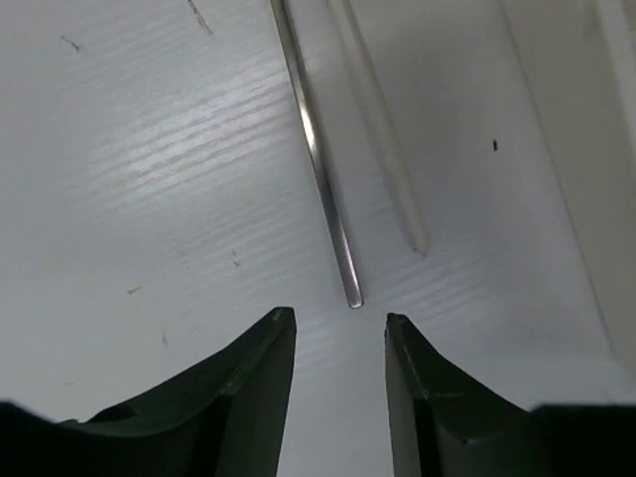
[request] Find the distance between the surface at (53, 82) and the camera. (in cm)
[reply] 19.6 centimeters.
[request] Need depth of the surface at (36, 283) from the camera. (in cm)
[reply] 22.4 centimeters.
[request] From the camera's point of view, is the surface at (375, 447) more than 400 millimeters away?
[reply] No.
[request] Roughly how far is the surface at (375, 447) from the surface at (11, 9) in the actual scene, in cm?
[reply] 23.0 centimeters.
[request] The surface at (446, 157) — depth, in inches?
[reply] 7.7 inches.
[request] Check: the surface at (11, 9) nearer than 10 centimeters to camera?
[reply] No.
